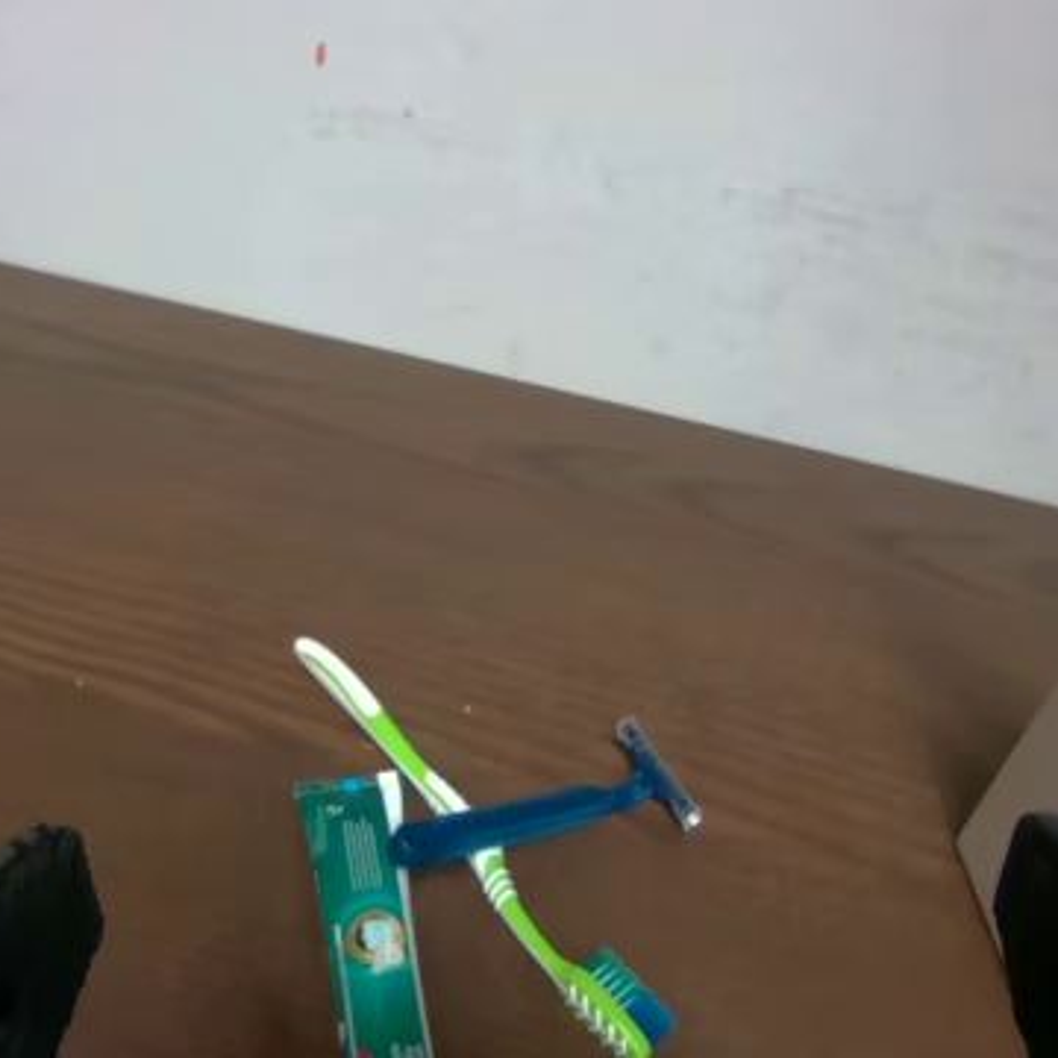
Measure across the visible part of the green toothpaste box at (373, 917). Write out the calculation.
Physical size: about 2.3 cm
Opposite edges: (321, 925), (409, 913)
Size in pixels = sqrt((409 - 321)^2 + (925 - 913)^2) = 89 px
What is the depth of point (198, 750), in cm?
31.5
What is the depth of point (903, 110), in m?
0.509
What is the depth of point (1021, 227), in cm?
53.2
